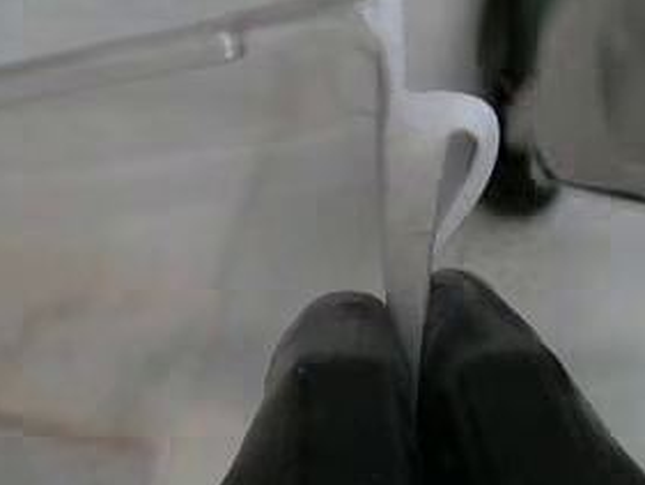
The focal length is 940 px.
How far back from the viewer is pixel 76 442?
0.662m

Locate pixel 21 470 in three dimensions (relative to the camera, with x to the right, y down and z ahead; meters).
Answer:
(-0.218, 0.165, 0.671)

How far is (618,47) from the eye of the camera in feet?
0.835

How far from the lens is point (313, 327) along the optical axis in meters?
0.081

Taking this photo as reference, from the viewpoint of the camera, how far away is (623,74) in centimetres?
25.3

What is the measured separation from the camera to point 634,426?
0.661 meters

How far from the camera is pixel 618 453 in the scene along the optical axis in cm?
6.7

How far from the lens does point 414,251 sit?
0.301ft

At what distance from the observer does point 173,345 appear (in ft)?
2.080

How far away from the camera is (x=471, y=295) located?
8.5 cm

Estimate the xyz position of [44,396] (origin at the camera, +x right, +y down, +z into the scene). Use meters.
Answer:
(-0.192, 0.107, 0.643)

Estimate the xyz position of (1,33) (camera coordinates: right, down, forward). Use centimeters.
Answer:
(-21.1, -13.7, 61.1)
